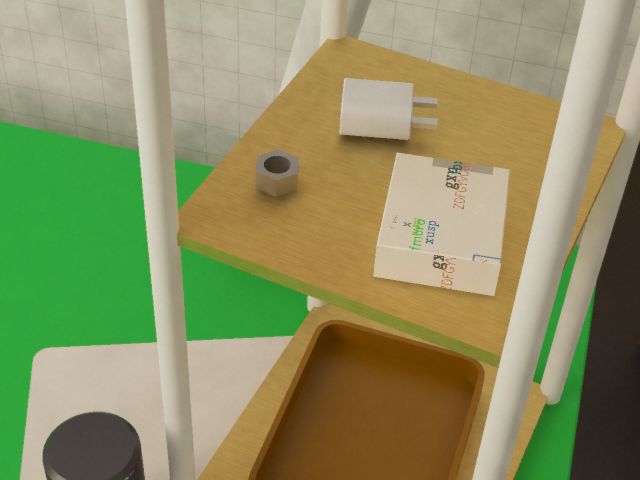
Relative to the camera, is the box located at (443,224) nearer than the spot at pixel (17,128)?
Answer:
yes
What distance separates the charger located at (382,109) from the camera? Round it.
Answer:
0.71 metres
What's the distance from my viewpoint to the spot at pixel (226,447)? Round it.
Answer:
0.90 metres
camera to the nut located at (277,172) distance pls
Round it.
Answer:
0.70 metres
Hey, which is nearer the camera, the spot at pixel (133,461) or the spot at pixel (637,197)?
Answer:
the spot at pixel (133,461)
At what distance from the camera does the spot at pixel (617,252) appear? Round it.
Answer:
2.36 metres
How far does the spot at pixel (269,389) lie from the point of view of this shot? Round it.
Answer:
0.94 metres
